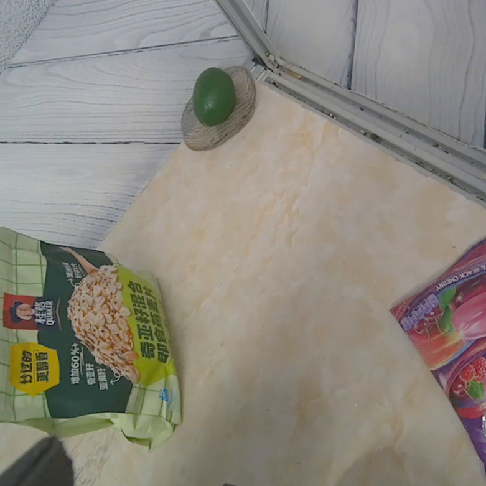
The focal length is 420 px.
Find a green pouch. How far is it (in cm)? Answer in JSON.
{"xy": [78, 333], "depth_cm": 41.5}
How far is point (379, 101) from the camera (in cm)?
51.1
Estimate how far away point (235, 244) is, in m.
0.524
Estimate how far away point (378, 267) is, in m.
0.419
